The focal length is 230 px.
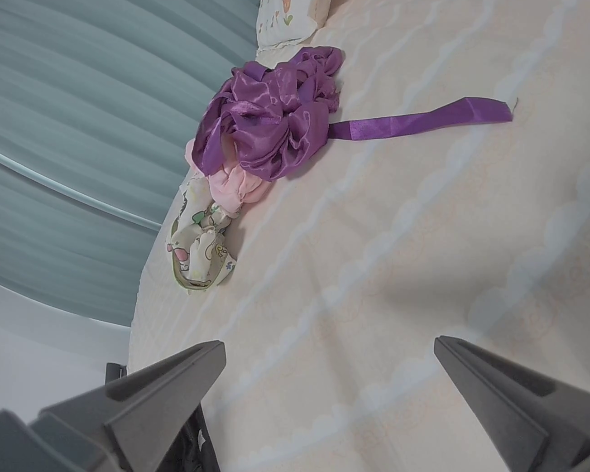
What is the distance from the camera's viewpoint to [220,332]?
0.992 ft

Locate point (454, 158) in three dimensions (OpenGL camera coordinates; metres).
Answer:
(0.103, 0.050, -0.126)

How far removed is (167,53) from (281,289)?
153.8 cm

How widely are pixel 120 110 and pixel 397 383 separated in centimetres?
175.0

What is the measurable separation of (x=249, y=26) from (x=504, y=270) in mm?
1655

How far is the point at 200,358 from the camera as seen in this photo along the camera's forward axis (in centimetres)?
8.2

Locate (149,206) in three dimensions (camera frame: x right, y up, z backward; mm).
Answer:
(-1086, 209, -1612)

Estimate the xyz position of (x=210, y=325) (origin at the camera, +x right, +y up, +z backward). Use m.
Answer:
(-0.128, -0.133, -0.334)

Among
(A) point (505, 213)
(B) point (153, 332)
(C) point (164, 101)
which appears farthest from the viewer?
(C) point (164, 101)

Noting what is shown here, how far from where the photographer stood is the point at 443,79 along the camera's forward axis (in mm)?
144

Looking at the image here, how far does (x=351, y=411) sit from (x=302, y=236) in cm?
15.2

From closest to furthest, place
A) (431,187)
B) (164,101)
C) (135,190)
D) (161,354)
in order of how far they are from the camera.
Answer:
1. (431,187)
2. (161,354)
3. (164,101)
4. (135,190)

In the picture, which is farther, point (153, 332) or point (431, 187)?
point (153, 332)

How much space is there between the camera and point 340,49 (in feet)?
0.991

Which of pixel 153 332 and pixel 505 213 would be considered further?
pixel 153 332

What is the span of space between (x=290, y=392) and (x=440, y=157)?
21.3 centimetres

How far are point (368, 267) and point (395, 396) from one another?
0.084 metres

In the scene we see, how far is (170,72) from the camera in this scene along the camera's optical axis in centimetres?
111.8

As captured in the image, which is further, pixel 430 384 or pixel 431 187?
pixel 431 187

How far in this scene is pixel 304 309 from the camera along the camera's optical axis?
0.635 feet

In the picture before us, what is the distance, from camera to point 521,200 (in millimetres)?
88

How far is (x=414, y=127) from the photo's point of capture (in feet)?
0.510

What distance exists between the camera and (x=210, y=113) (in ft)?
0.945
